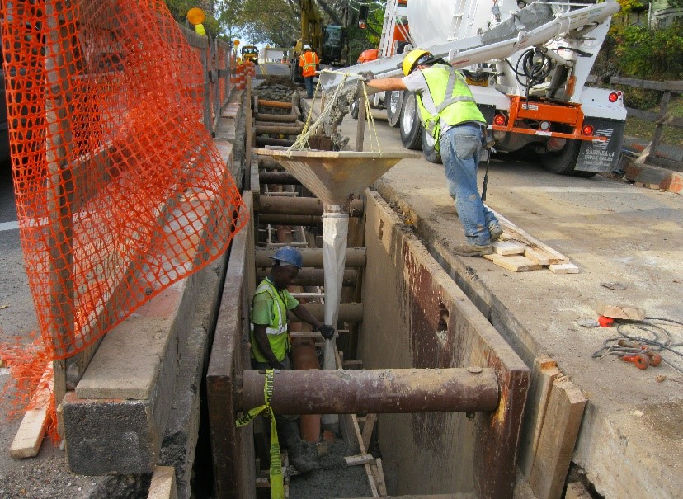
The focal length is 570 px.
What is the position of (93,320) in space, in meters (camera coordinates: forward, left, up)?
(2.33, 1.01, -0.29)

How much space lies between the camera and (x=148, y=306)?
281 centimetres

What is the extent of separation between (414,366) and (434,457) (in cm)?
81

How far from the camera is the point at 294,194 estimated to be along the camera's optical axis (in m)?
10.7

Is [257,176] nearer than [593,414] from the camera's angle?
No

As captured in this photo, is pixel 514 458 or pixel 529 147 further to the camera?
pixel 529 147

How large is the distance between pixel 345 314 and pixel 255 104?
9906mm

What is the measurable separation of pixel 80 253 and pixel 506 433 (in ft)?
8.13

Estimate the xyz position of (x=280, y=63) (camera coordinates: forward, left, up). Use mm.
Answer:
(30703, 3307, 9989)

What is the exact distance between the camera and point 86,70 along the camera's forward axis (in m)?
2.27

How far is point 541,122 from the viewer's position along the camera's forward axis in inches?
318

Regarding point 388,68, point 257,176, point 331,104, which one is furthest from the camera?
point 257,176

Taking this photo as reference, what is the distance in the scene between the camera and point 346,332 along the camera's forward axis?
8195 millimetres

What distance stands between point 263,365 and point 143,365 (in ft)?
9.68

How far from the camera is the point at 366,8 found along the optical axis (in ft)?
47.1

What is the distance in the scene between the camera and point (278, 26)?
185 ft

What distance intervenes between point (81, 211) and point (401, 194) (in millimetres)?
4869

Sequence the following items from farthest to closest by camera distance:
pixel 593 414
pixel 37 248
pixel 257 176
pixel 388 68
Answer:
pixel 257 176, pixel 388 68, pixel 593 414, pixel 37 248

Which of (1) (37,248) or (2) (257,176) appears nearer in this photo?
(1) (37,248)

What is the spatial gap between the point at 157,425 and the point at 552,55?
7.35 meters

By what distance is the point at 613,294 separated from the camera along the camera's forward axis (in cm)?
427

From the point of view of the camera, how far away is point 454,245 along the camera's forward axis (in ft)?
16.9

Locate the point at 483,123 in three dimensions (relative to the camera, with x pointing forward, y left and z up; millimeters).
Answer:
(4863, -1213, 1076)
